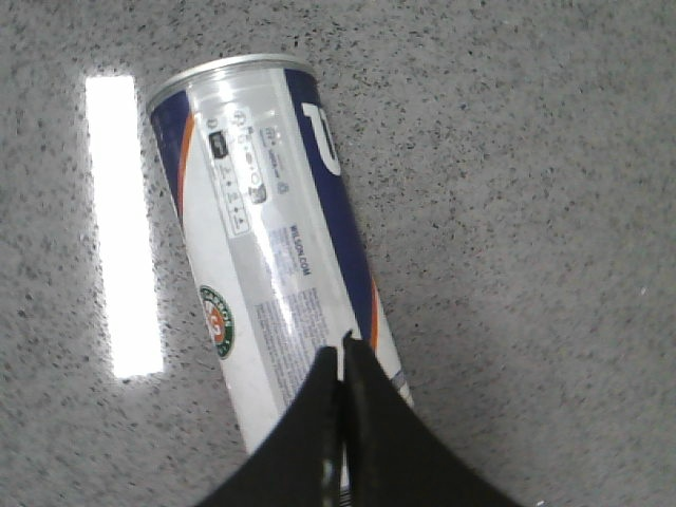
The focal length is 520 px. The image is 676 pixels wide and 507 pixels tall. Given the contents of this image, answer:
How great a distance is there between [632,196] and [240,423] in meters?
0.258

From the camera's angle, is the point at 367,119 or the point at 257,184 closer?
the point at 257,184

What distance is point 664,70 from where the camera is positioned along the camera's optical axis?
325 mm

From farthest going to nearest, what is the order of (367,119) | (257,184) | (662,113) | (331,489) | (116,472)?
1. (662,113)
2. (367,119)
3. (116,472)
4. (257,184)
5. (331,489)

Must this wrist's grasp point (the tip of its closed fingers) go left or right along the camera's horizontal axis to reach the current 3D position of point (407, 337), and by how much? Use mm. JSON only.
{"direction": "right", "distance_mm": 36}

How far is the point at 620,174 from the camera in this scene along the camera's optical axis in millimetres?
312

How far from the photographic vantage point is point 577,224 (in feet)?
0.995

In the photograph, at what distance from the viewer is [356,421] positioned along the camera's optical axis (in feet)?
0.277

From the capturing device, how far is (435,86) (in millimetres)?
294

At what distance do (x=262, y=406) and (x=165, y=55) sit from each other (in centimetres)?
18.2

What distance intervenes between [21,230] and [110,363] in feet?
0.246

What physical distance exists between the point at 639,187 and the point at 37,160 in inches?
13.00

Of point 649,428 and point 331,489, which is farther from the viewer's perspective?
point 649,428

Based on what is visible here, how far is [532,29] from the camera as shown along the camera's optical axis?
309 mm

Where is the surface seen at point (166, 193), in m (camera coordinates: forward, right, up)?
(0.260, -0.084, 0.024)

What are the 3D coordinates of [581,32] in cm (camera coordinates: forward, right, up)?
(31.5, 14.8, 12.6)

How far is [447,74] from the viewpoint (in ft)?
0.971

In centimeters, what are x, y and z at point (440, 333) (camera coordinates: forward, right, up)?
(28.1, 5.8, -5.0)

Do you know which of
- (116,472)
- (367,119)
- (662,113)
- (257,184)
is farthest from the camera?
(662,113)

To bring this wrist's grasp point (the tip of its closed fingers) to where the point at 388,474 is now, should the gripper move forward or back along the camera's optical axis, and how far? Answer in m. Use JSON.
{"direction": "back", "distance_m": 0.050}

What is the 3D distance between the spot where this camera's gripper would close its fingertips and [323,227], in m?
0.090

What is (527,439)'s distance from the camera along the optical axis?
285mm

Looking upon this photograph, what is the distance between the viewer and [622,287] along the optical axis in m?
0.305

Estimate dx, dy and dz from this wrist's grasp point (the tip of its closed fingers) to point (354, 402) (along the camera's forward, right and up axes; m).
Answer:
(-0.028, 0.000, 0.004)

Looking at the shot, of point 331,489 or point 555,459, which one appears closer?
point 331,489

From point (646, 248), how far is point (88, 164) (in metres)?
0.312
